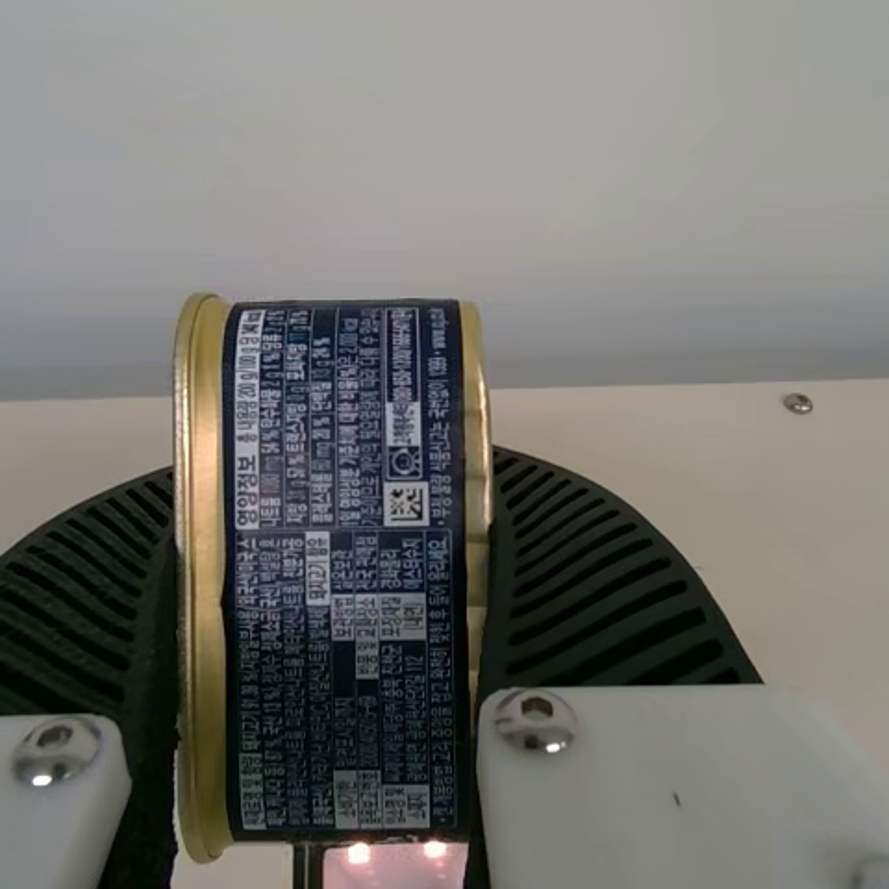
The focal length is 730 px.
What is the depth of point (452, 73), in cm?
30.7
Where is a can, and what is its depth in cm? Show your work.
Position in the image: (345, 576)
Endpoints: (333, 302), (333, 845)
Size in pixels = 845 - 302 = 543 px
Actual size ≈ 7.7 cm
Distance from the camera = focal length × actual size / size in pixels = 730 × 7.7 / 543 = 10.4 cm
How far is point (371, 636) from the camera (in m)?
0.100
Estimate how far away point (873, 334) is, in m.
0.410
